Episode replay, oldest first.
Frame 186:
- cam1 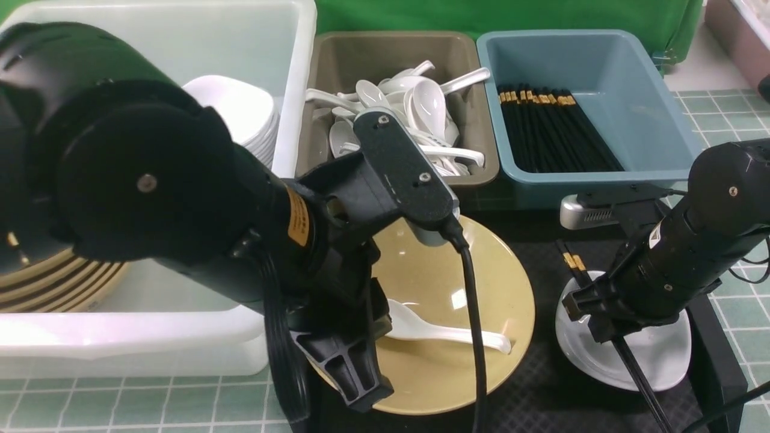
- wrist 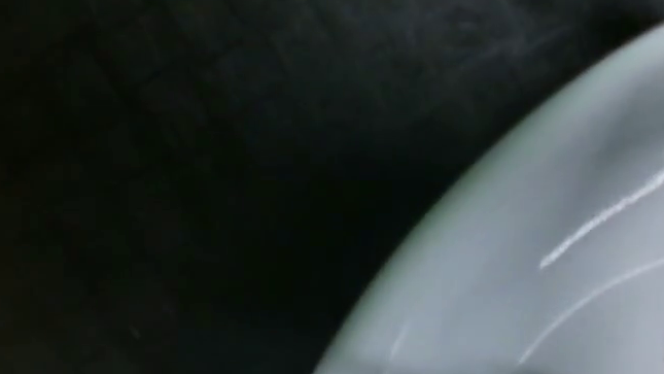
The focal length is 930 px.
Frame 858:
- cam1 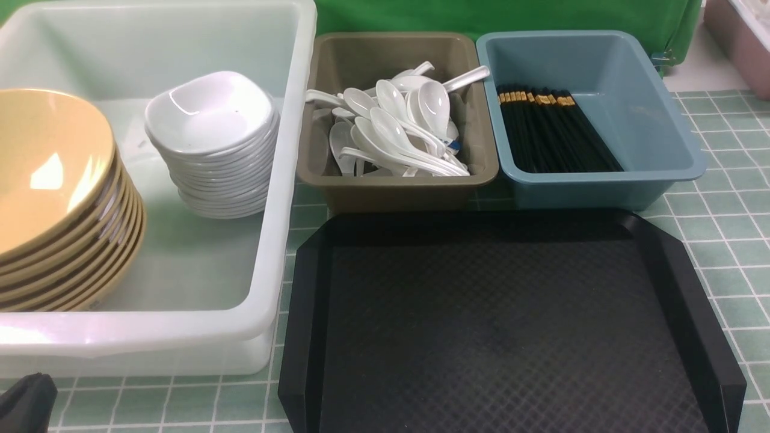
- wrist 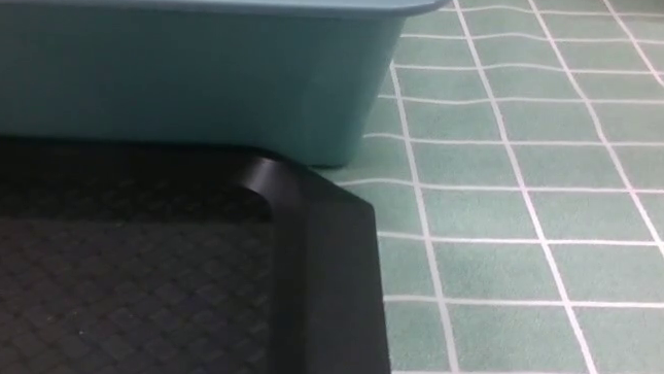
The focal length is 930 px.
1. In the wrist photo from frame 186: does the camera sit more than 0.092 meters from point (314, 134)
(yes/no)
Yes.
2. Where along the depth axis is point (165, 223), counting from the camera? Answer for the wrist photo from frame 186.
Close to 0.143 meters.
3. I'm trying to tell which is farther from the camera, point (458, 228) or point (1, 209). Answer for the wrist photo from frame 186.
Farther: point (1, 209)
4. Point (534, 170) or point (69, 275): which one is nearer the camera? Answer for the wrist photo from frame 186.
Point (534, 170) sits closer.
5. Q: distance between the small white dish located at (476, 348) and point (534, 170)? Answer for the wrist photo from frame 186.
Roughly 0.027 meters.
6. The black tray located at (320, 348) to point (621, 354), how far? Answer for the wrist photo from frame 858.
Estimated: 0.121 meters.
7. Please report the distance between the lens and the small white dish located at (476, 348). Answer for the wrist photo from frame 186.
0.127 meters or so.
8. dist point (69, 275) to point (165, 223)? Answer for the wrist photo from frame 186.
It's about 0.018 meters.
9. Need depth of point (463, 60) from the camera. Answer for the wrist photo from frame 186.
Looks like 0.135 meters.
